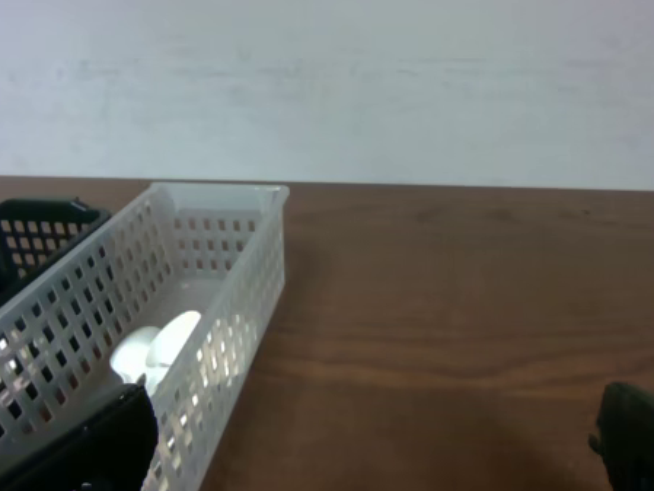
**Question:** From the camera, how far is pixel (x=565, y=57)? Tell me briefly.
**Answer:** Its depth is about 499 mm.

**Question:** Which is further off, pixel (x=461, y=415) or pixel (x=70, y=89)? Tell me briefly.
**Answer:** The more distant is pixel (x=70, y=89).

**Question:** How far away from the viewer does pixel (x=242, y=299) sit? Tell me briefly.
**Answer:** Its depth is about 312 mm.

**Question:** Find the real distance, not the image one, between pixel (x=461, y=415) and pixel (x=360, y=270). Tell me briefly.
**Answer:** Around 182 mm.

**Question:** How far does pixel (x=430, y=82) lie from the point of view of this shot? Tell me briefly.
**Answer:** Approximately 539 mm.

